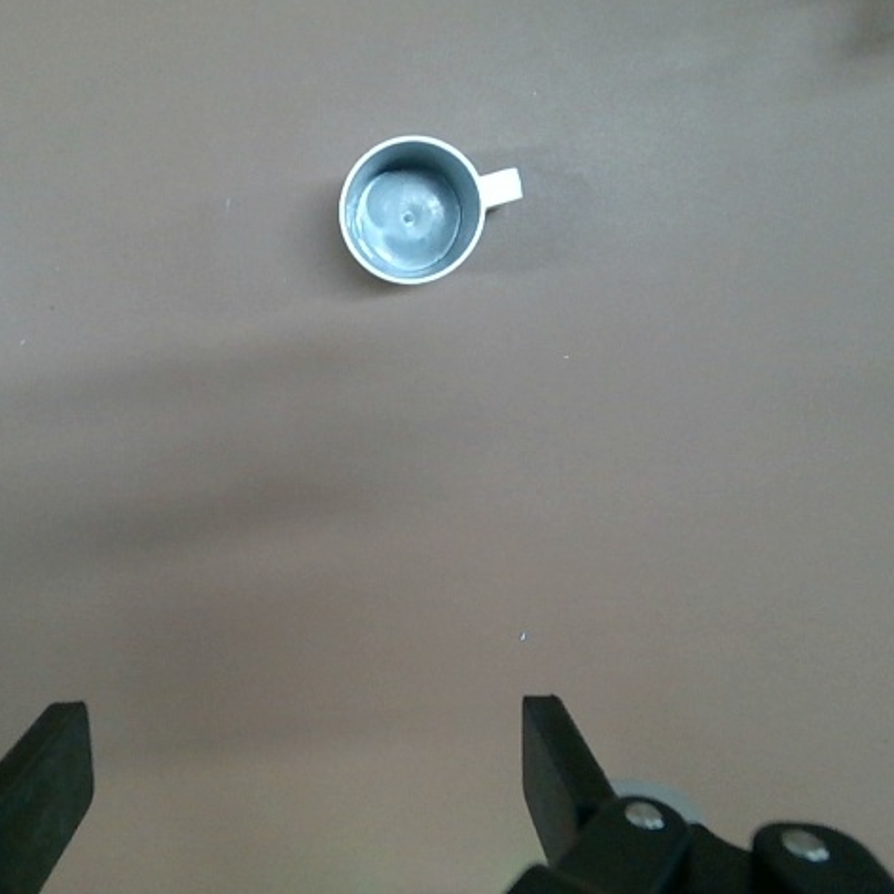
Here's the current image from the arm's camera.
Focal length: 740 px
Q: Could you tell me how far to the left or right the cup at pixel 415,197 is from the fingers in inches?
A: right: 2.1
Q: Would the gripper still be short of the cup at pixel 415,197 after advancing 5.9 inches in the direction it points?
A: Yes.
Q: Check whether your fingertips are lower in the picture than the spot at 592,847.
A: No.
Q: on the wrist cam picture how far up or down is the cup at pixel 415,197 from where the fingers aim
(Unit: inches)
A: up: 7.3
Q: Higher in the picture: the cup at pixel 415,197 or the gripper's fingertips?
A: The cup at pixel 415,197.
